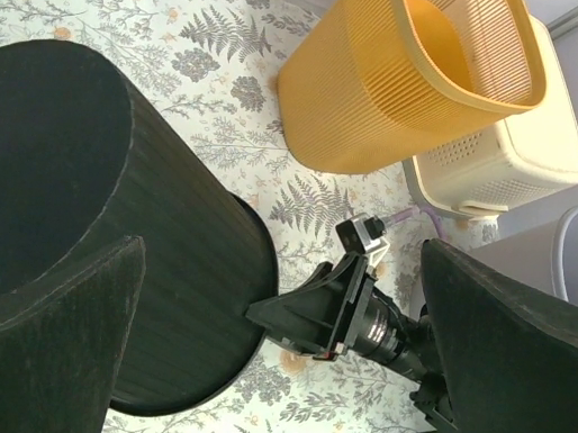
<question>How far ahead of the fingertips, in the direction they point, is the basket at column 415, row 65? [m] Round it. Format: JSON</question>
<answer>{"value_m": 0.35}</answer>
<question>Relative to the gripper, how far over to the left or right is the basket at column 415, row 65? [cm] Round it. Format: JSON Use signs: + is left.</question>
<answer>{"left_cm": -13}</answer>
